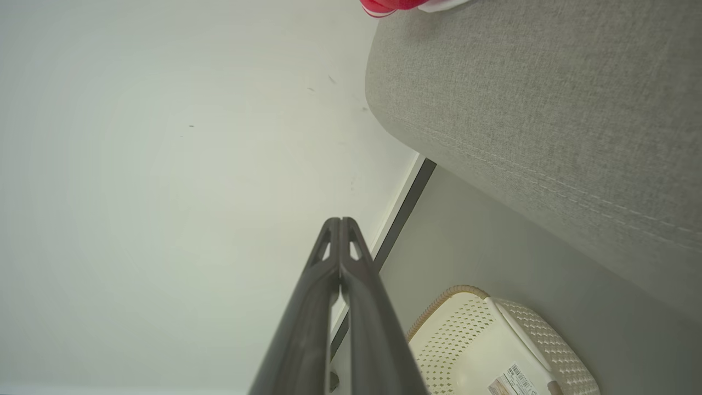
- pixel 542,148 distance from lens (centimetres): 15.9
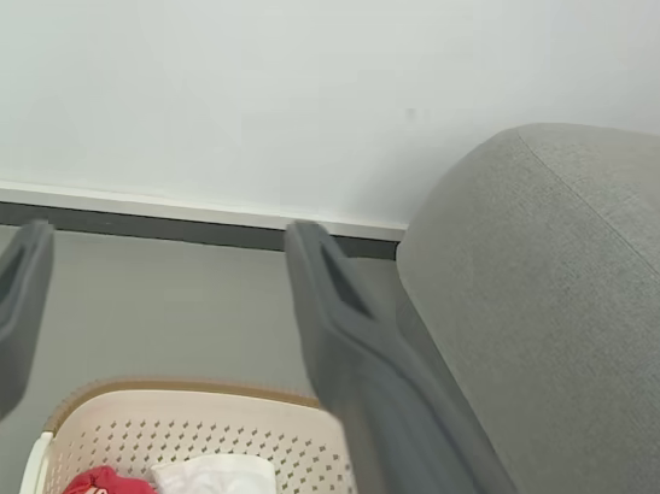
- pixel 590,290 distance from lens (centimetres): 57.0
